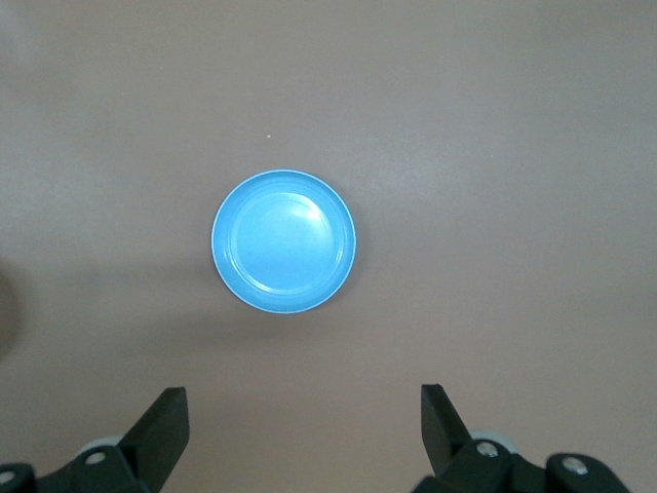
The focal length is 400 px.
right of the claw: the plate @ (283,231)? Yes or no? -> no
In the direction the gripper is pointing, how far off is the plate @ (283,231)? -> ~400 millimetres
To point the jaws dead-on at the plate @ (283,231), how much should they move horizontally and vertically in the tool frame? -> left 51 millimetres / up 37 millimetres
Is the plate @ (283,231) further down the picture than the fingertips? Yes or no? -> no
